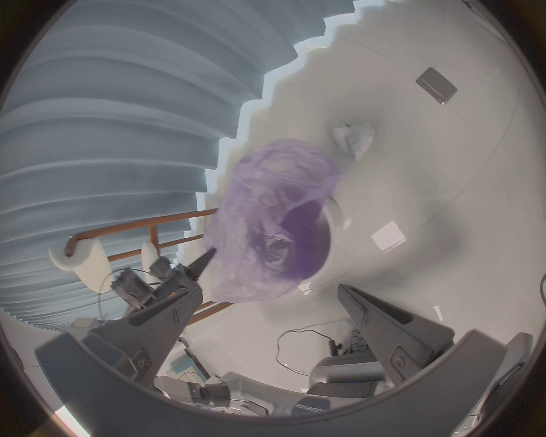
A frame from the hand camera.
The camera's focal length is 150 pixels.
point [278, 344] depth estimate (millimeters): 695
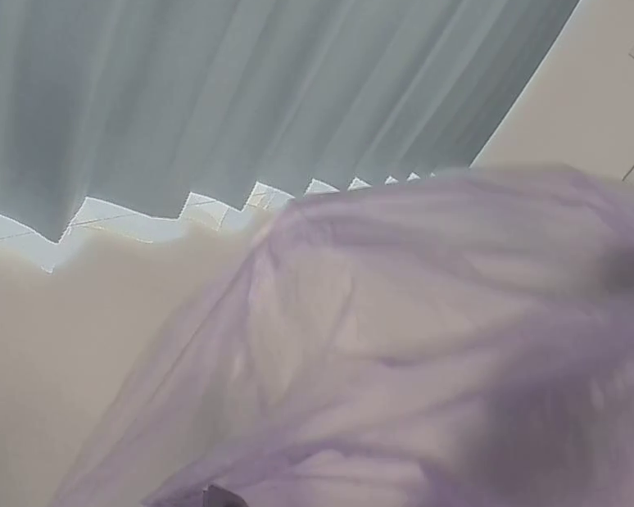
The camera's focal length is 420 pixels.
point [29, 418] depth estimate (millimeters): 380
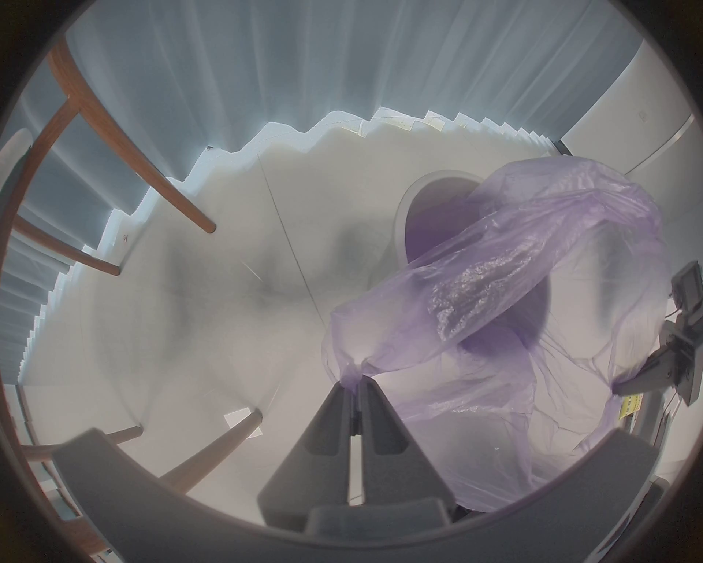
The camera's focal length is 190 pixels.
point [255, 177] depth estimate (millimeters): 435
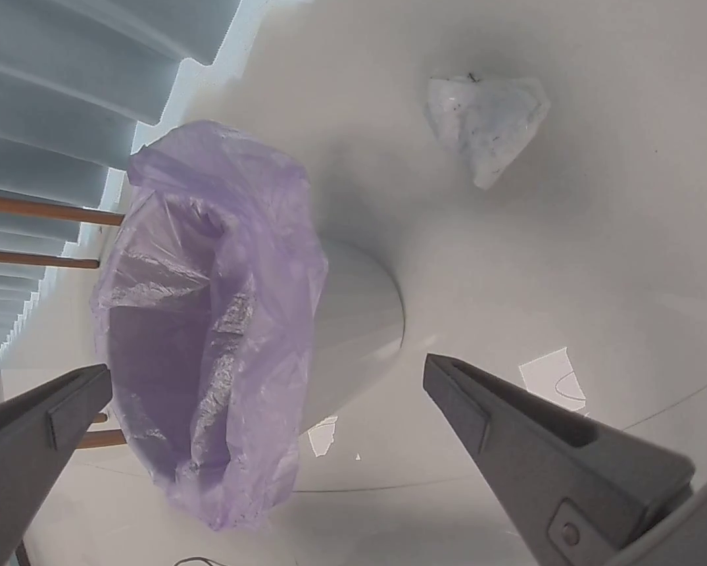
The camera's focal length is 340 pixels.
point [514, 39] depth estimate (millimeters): 314
